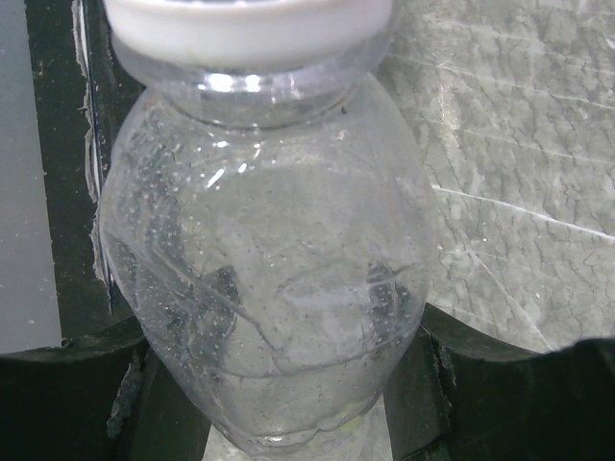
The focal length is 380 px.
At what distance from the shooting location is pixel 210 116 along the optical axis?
0.994ft

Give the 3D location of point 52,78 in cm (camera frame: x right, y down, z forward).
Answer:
(-21.7, -12.5, 30.9)

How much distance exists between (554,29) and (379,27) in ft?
0.380

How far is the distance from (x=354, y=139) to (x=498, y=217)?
11.5cm

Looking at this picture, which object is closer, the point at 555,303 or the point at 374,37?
the point at 555,303

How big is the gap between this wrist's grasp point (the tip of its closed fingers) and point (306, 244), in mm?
134

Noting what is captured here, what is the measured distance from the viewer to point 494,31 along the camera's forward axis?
239 millimetres

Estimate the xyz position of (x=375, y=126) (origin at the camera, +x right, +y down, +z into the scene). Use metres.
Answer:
(0.045, -0.076, 0.281)

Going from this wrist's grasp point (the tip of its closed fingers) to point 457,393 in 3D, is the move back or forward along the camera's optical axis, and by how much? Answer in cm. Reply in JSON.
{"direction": "back", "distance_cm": 9.3}

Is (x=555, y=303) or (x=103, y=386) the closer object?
(x=103, y=386)

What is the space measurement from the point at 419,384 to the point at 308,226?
0.694 ft

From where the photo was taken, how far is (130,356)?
6.9 cm

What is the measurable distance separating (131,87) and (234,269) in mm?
166

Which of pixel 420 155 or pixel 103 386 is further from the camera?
pixel 420 155

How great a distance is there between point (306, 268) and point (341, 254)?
28mm

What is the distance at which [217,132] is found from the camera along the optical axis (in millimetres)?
304

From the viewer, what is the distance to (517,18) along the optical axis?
23.6cm

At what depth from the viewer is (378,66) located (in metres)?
0.256

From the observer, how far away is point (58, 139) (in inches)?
12.19

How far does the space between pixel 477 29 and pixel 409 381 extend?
0.791 feet

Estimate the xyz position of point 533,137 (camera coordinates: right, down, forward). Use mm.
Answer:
(138, -57, 236)

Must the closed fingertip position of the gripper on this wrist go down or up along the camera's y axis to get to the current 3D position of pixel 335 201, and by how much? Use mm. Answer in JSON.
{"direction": "up", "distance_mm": 39}

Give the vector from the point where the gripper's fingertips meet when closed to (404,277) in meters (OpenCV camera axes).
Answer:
(0.069, 0.016, 0.119)

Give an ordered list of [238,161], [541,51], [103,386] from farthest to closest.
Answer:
1. [238,161]
2. [541,51]
3. [103,386]

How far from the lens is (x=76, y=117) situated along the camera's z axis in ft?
1.000

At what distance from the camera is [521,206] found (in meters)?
0.239

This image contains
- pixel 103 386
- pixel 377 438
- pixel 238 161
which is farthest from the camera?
pixel 238 161
